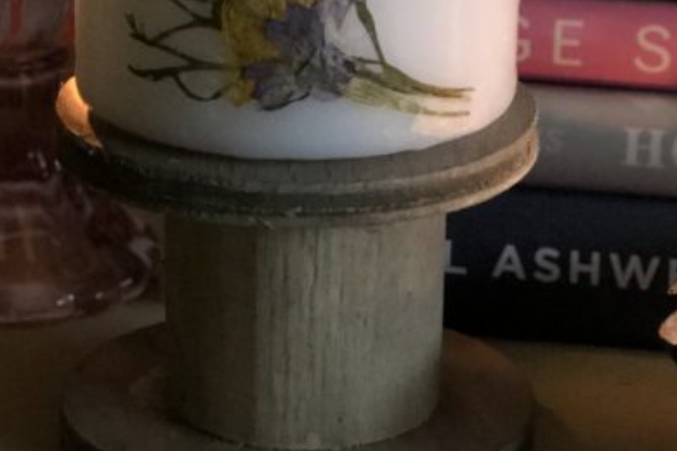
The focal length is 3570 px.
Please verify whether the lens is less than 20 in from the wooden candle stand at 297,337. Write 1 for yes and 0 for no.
0
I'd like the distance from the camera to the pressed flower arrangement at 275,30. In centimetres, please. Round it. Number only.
58
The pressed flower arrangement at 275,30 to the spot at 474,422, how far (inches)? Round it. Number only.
3
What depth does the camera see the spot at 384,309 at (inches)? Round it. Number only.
24
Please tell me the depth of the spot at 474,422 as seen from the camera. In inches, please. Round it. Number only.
24
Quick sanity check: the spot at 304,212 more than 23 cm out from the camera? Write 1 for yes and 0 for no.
1
